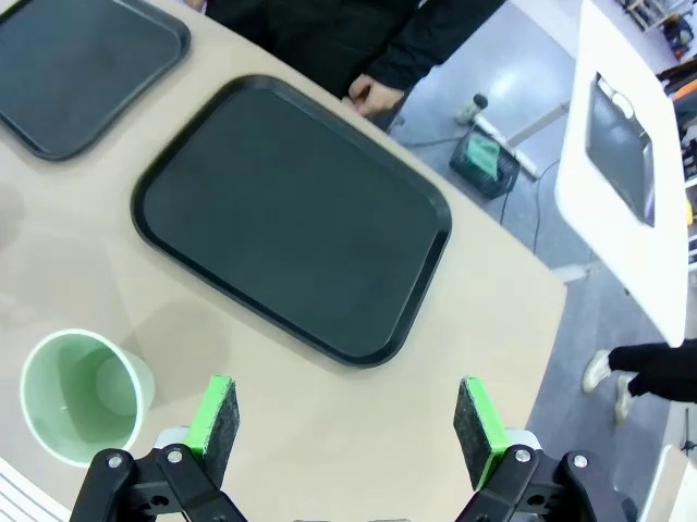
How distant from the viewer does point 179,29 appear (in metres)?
0.43

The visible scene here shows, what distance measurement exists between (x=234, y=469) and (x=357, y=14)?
60.3 cm

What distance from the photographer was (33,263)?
32.3 centimetres

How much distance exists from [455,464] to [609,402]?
194.3 cm

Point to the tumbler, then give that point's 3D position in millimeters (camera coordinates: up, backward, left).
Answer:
(82, 393), at (-108, -281, 237)

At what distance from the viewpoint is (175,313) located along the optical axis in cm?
37.4

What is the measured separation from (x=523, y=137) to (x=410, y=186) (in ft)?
4.98

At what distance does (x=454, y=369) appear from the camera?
47.6 cm

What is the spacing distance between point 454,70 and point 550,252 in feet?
3.46

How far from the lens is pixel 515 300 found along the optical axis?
537mm

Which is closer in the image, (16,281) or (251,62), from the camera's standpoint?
(16,281)

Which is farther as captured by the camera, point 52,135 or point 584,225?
point 584,225

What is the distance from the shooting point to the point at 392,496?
41.0cm

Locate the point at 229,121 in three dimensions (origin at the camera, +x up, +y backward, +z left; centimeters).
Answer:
(18.0, -43.6, 14.5)

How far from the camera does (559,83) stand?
2213 millimetres

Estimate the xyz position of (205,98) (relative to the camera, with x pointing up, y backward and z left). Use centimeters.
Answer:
(21.4, -43.4, 17.9)

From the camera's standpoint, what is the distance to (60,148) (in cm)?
35.3

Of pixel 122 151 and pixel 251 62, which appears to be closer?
pixel 122 151
